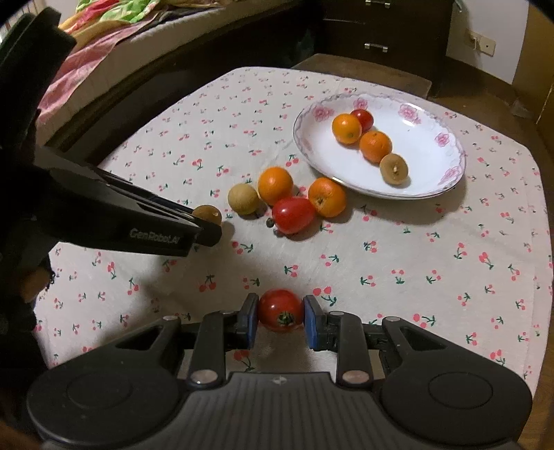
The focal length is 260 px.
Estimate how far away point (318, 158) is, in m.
0.247
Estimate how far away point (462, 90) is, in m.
0.852
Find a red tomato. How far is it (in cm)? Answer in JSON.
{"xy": [280, 310], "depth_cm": 13.0}
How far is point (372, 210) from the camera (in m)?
0.220
